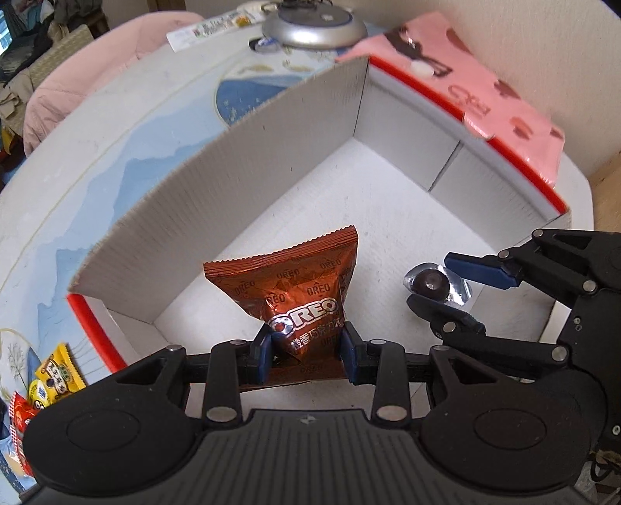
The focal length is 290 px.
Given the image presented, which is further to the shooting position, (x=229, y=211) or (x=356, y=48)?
(x=356, y=48)

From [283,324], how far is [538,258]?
13.9 centimetres

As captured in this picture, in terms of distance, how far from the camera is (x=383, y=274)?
244mm

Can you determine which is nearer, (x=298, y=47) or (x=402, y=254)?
(x=402, y=254)

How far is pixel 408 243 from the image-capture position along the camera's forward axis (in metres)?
0.255

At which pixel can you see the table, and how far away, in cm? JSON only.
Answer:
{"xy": [116, 128], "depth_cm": 30.3}

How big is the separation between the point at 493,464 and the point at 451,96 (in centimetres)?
42.2

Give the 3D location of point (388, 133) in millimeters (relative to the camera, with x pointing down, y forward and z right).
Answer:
(-120, 251, 77)

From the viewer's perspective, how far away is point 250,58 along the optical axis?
0.353 metres

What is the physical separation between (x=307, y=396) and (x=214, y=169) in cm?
17.6

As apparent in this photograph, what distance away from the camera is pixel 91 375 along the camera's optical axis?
20.3cm

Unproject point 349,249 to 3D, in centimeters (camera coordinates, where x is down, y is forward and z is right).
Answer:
(-0.5, 13.9, 2.0)

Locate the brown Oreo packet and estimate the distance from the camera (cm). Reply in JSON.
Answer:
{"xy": [295, 287], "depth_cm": 13.6}

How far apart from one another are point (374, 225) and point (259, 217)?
0.340 ft

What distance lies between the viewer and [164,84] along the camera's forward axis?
333mm

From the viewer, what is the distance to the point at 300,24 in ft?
1.141

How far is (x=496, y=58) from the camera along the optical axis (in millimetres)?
341

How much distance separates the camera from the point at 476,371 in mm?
76

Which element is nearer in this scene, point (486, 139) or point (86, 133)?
point (486, 139)
